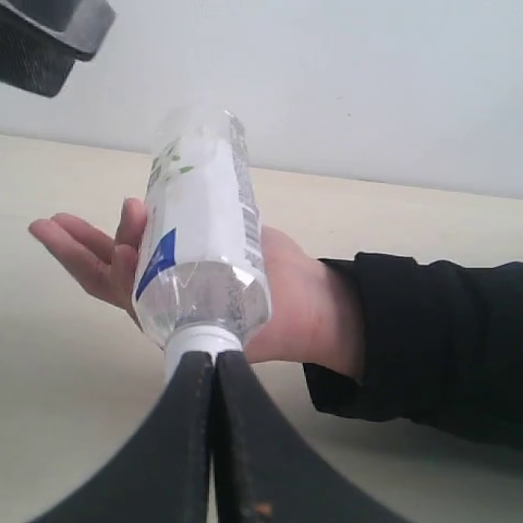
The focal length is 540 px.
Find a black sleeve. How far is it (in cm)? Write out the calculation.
Pixel: (463, 342)
Endpoints: (433, 264), (433, 425)
Span in pixels = 425 - 264 = 161 px
True span ≈ 8.4 cm
Depth = focal length · true span / span in pixels = 540 · 8.4 / 161 = 28.2 cm
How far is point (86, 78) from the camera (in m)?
0.680
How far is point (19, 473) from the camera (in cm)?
30.4
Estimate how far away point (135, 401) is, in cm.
35.4
